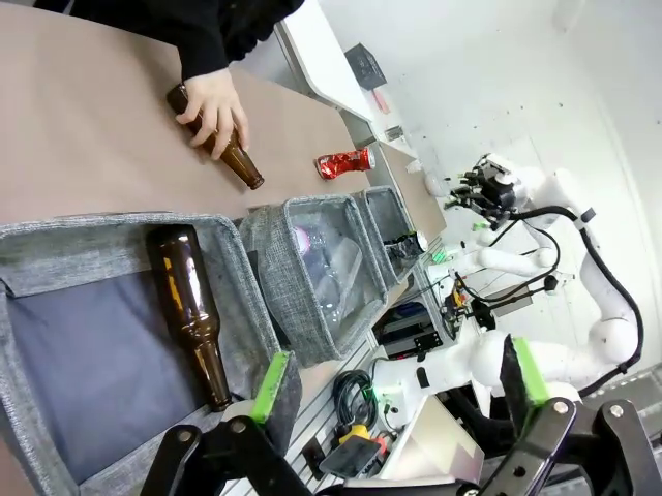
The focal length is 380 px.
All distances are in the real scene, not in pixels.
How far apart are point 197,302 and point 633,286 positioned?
3.658 m

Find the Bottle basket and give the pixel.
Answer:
[62,252]

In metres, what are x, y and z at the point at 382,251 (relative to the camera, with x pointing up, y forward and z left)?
(0.004, 0.767, -0.104)

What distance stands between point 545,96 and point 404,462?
314.6 cm

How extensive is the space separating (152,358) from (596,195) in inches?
136.59

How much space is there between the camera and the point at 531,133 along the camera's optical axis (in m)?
2.846

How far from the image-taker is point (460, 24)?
273.8 cm

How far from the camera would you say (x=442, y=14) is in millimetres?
2681

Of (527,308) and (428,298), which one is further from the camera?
(527,308)

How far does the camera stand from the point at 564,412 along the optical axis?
0.080 metres

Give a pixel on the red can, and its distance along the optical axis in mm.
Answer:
(344, 163), 815 mm

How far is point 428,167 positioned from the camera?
331.7 centimetres

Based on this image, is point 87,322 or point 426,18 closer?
point 87,322

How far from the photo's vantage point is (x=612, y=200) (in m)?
2.604

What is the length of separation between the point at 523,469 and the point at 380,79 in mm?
2202

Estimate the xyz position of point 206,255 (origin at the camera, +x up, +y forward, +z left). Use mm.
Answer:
(-2, 410, 142)

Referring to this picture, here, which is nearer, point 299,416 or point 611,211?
point 299,416

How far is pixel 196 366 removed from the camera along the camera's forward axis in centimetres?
35.0

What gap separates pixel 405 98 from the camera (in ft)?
10.639
